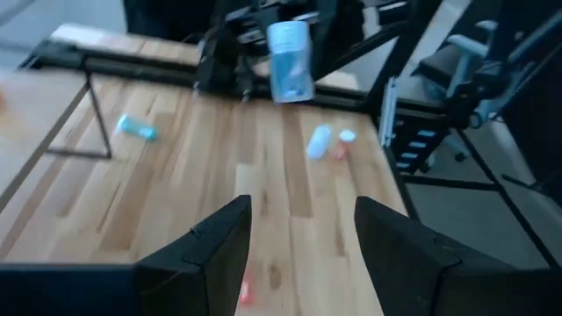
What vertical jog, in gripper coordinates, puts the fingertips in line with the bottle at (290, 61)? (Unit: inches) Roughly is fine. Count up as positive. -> 2
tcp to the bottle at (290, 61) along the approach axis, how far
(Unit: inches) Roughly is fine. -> 5
